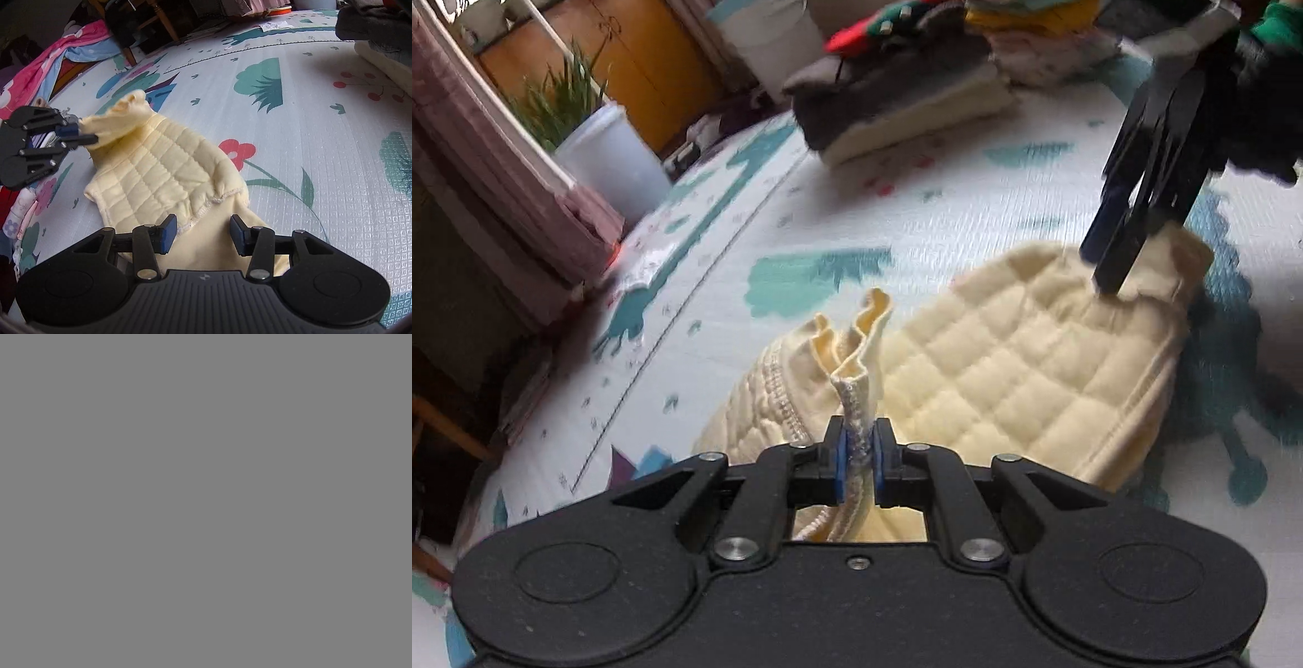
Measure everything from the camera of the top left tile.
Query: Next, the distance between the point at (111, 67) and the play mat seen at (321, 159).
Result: 125.1cm
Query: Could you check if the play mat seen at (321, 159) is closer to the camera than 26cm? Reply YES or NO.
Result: YES
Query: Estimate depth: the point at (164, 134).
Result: 22.3cm
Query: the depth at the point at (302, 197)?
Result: 16.5cm
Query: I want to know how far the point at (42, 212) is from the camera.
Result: 40.6cm
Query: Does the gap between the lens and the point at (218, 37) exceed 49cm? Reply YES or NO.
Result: YES
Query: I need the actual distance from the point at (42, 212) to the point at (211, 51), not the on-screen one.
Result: 73.3cm
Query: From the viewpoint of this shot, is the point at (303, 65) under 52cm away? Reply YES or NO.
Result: YES
